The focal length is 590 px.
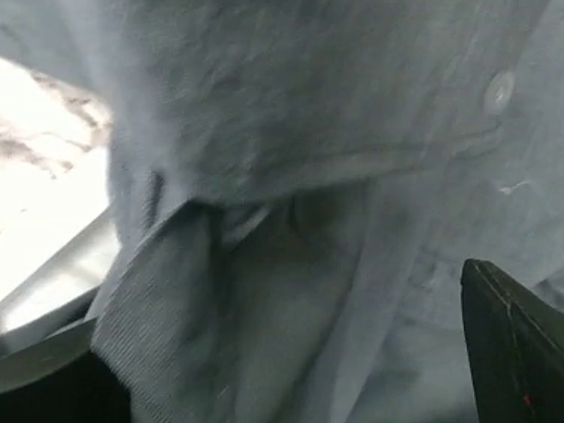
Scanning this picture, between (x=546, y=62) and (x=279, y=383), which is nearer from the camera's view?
(x=279, y=383)

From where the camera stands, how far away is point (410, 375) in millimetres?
262

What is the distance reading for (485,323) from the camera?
0.385 feet

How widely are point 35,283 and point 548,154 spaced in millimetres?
302

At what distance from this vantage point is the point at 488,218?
0.230m

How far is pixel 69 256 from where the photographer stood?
36.6 cm

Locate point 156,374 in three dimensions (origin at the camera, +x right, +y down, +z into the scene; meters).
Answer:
(-0.020, 0.026, 0.098)

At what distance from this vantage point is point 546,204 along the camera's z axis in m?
0.225

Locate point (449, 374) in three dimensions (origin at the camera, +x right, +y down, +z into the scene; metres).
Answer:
(0.076, 0.074, 0.258)

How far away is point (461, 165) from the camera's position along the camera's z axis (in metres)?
0.229

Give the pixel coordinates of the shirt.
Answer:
(331, 106)

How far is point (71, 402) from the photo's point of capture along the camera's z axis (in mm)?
81

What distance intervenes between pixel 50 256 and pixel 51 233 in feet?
0.044

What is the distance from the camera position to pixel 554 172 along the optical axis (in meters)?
0.224

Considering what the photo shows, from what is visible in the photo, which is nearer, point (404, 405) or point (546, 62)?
point (546, 62)

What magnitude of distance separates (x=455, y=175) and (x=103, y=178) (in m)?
0.197

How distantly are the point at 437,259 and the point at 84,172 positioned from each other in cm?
20.4

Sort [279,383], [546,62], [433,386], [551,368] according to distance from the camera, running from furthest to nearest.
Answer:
[433,386] > [546,62] > [279,383] > [551,368]
